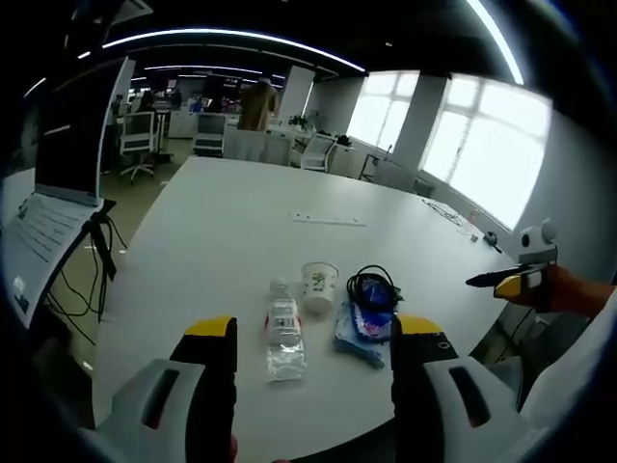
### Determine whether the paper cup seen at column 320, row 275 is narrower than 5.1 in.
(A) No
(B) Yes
B

